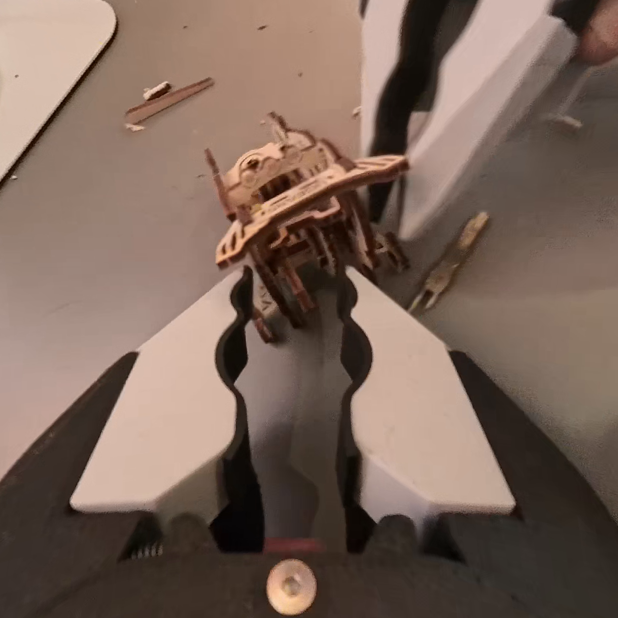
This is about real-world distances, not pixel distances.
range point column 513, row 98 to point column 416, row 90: 3.7cm
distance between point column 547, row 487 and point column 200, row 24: 29.0cm
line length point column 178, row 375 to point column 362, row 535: 10.1cm
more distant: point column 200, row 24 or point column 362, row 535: point column 200, row 24
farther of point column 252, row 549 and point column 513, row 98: point column 252, row 549
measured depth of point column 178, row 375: 8.5cm
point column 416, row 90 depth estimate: 13.1cm
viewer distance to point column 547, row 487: 6.6cm
